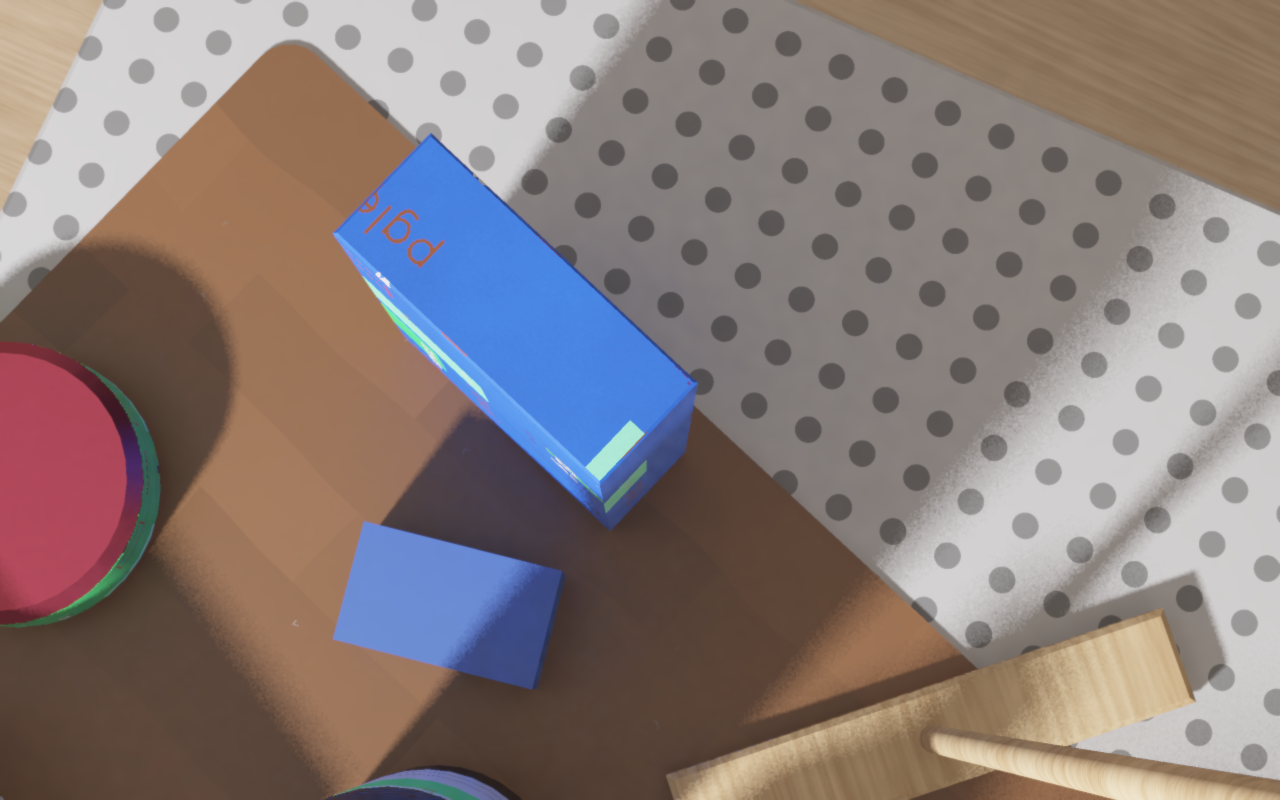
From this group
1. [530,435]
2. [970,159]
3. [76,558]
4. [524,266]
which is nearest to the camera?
[524,266]

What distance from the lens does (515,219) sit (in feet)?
1.901

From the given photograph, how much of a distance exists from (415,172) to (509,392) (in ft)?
0.191

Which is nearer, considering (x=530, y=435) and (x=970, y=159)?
(x=530, y=435)

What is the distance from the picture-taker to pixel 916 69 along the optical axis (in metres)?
0.768

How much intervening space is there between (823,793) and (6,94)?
1.084 meters

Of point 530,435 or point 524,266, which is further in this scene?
point 530,435

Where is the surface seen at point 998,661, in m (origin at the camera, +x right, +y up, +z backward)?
(0.111, -0.081, -0.746)

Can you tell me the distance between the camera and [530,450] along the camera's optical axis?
718 millimetres

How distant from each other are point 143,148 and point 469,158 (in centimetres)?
10.4

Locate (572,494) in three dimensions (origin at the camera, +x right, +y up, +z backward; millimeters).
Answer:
(-21, -29, -742)

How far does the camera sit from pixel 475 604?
2.336 feet

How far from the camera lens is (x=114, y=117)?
0.766m

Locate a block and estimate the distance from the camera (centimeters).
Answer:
[450,605], 71.2 centimeters

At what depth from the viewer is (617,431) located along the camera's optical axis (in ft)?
1.881

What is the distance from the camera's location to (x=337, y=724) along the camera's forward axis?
743 millimetres

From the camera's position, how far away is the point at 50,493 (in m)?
0.716

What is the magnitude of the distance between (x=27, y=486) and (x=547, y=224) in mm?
179
